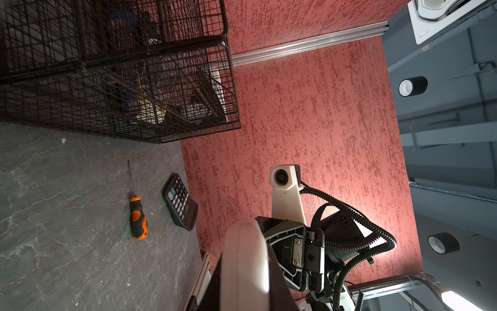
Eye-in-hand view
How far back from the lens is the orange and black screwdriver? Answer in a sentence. Its depth is about 34.2 centimeters.
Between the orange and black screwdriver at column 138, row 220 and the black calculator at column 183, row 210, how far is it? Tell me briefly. Looks like 20.7 centimeters.
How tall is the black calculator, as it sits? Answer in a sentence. I'd say 3.7 centimeters.
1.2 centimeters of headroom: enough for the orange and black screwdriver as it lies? no
